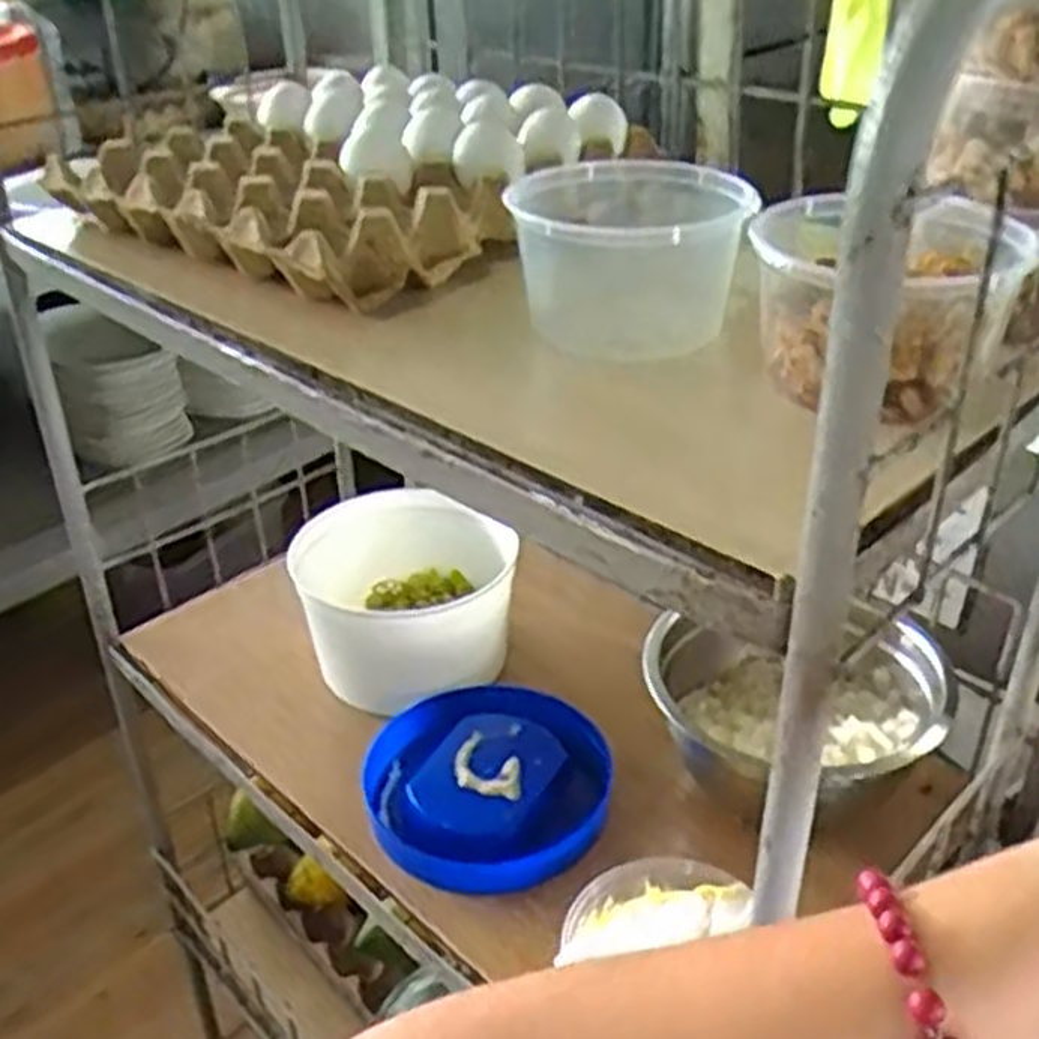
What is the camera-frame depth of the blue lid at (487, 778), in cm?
74.7
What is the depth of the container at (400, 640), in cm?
83.4
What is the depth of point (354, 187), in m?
0.669
